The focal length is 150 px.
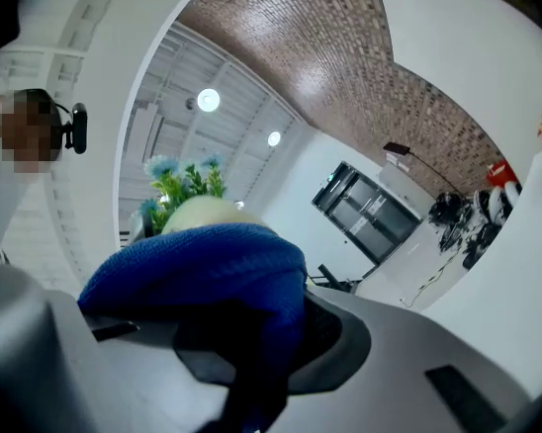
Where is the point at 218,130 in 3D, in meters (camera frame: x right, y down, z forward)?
(-1.900, -3.023, 4.700)

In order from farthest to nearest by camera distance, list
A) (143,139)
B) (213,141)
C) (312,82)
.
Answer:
(213,141), (143,139), (312,82)

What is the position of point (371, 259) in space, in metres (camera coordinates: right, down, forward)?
(3.521, 1.549, 4.567)

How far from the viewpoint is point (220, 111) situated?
4.220 m

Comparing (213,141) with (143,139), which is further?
(213,141)

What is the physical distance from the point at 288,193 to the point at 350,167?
2.816 metres

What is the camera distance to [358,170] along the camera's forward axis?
4765mm

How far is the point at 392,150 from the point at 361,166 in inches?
119.59

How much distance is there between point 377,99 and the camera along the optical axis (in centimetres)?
155.2

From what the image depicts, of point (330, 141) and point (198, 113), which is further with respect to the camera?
point (330, 141)

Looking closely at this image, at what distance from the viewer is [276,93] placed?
4296mm

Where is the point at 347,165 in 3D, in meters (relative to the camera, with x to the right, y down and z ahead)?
(2.861, -1.895, 5.010)

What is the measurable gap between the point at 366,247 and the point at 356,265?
742mm

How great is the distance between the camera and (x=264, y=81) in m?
3.739

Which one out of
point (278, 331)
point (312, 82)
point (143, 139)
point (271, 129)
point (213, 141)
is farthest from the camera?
point (271, 129)

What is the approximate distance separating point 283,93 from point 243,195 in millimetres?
5048

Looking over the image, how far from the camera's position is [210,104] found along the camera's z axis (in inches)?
118.87

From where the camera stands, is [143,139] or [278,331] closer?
[278,331]

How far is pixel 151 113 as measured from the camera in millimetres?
3031

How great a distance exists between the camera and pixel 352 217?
505.5 cm

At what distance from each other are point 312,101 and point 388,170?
2.849 metres

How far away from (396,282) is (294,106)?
6171 mm

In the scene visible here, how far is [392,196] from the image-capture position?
4.152 metres
